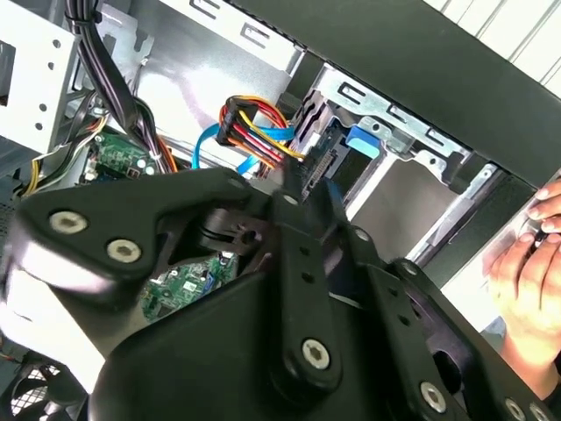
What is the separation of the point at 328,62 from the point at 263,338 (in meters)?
0.115

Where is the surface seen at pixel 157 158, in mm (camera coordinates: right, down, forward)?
(-93, -38, 263)

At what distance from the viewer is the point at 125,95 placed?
19.7 centimetres

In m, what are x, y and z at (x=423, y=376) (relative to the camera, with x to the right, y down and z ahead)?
(0.029, 0.034, 0.070)

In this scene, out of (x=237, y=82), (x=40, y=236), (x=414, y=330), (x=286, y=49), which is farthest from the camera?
(x=237, y=82)

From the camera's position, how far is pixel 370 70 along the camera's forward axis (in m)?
0.142

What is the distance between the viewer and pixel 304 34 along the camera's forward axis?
136 mm

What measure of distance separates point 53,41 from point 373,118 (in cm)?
14.5

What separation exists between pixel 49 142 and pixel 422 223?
0.695 ft

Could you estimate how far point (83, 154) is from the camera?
1.074 ft

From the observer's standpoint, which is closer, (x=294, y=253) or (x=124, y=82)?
(x=294, y=253)

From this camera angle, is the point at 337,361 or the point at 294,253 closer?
the point at 337,361

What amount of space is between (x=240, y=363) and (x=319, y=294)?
24 millimetres

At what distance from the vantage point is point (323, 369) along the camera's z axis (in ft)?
0.206

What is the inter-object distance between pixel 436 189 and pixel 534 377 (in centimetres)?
42.2

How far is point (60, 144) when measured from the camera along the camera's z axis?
25.2cm

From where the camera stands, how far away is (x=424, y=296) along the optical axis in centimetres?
10.8

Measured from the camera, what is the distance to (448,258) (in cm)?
18.5

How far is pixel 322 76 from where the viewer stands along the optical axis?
0.480ft

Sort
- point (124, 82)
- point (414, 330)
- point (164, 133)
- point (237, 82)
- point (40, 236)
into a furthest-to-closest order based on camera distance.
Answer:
point (164, 133) > point (237, 82) > point (124, 82) > point (414, 330) > point (40, 236)

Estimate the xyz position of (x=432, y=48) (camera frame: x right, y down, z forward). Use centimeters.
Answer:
(6.2, -6.4, 13.8)

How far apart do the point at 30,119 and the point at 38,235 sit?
131 millimetres

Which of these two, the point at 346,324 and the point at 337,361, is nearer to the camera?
the point at 337,361
